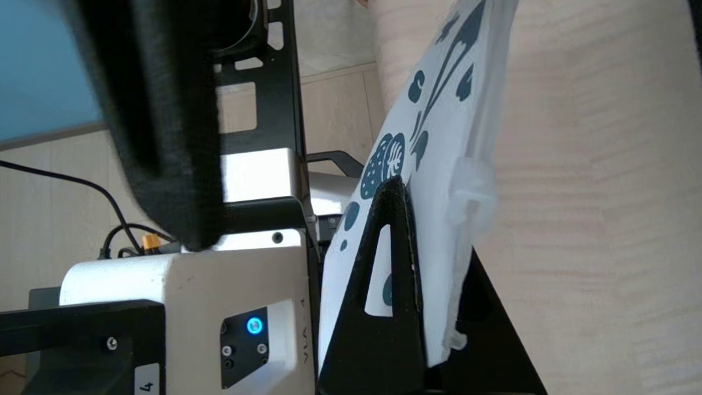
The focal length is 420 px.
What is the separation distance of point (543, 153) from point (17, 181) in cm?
175.4

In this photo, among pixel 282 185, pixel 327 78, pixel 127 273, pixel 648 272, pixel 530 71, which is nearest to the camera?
pixel 127 273

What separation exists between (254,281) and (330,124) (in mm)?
947

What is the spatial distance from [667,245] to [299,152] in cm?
33.6

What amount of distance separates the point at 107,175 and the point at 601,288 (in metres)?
1.470

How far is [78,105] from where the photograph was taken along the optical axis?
127.1cm

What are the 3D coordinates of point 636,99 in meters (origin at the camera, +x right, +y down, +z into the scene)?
(0.192, -0.066, 0.273)

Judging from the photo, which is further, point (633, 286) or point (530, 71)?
point (530, 71)

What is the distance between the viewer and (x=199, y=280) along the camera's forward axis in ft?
0.758

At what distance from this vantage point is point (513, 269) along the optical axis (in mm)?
275

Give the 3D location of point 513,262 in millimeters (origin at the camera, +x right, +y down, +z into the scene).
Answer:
(109, 44, 276)

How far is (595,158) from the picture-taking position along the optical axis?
273 mm

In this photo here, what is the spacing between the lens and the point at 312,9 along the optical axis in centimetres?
129.7

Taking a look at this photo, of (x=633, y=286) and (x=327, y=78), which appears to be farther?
(x=327, y=78)

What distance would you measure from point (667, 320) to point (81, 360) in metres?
0.321

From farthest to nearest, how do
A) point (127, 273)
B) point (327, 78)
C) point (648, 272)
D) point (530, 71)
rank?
1. point (327, 78)
2. point (530, 71)
3. point (648, 272)
4. point (127, 273)

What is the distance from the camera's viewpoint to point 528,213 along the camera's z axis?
27.8cm

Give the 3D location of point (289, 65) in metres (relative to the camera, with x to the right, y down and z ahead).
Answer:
(-0.068, -0.147, 0.474)

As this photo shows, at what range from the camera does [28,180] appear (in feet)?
4.833

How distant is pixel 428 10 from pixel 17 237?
164.2 centimetres

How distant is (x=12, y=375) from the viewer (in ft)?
3.798

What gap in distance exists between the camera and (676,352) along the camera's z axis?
245 millimetres

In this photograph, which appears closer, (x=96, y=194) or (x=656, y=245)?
(x=656, y=245)
